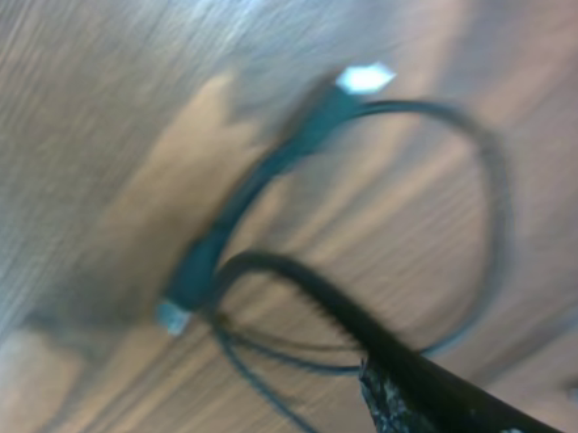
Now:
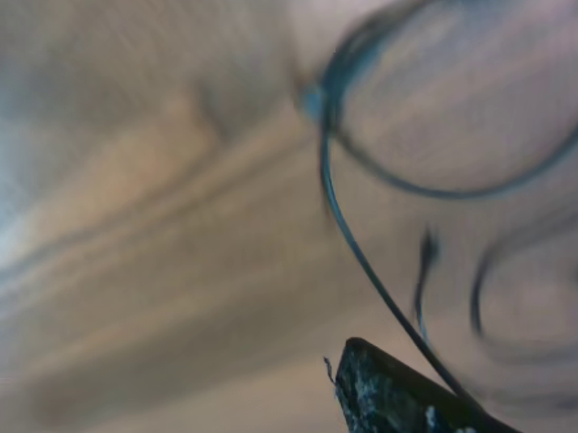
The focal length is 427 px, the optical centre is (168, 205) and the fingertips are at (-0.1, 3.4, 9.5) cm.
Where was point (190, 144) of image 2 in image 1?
[61, 374]
